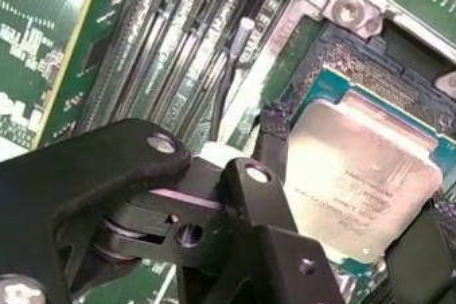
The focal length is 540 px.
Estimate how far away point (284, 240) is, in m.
0.089
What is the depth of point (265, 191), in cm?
10.6
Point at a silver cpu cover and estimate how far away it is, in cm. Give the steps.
Pixel: (361, 175)
Endpoints: (293, 125), (410, 221)
Apparent span = sqrt((410 - 293)^2 + (221 - 125)^2) = 151 px
Real span ≈ 4.3 cm
Distance from the camera = focal length * real span / apparent span = 540 * 4.3 / 151 = 15.4 cm
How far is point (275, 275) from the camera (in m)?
0.081
